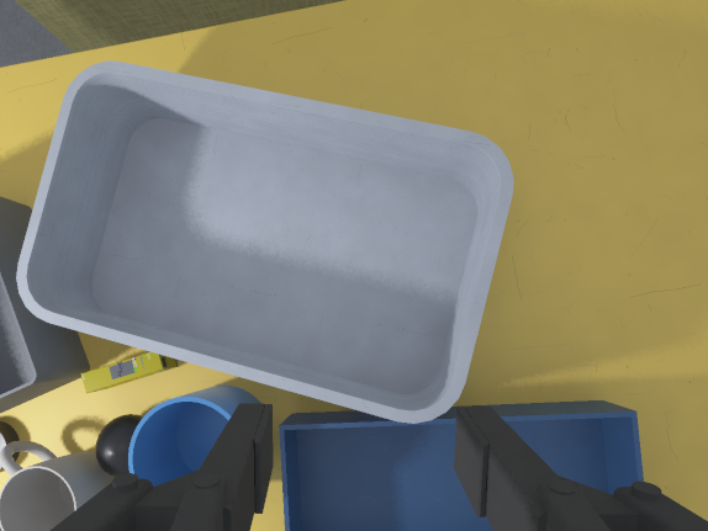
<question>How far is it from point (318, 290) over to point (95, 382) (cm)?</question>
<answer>22.0</answer>
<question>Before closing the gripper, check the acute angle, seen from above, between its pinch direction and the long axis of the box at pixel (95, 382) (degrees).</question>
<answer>18</answer>
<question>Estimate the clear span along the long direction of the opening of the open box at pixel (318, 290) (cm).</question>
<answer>34.0</answer>
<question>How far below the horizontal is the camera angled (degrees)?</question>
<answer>83</answer>
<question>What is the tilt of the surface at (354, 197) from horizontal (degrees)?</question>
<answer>0</answer>
